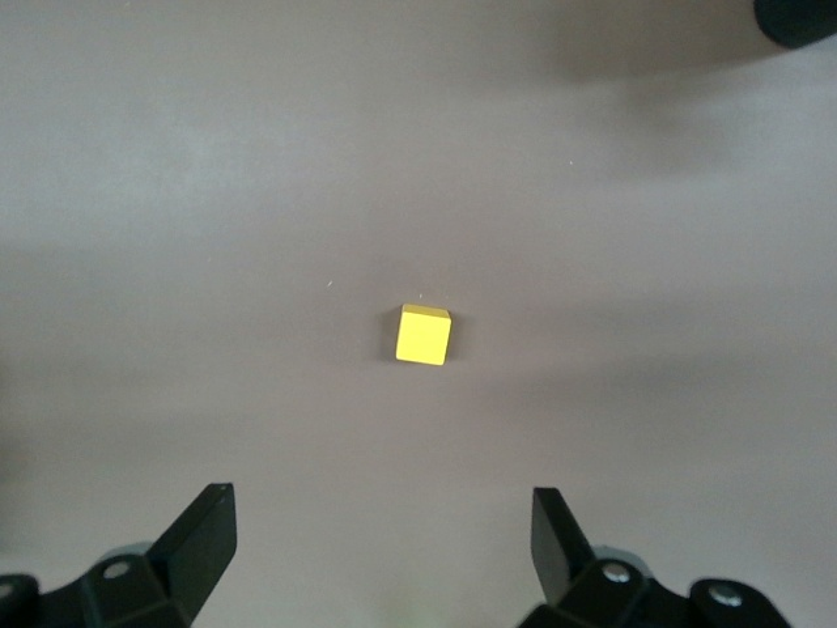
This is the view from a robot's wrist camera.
the yellow block seen at (425, 326) gripper-relative location: 1 inch right, 0 inches up, 14 inches forward.
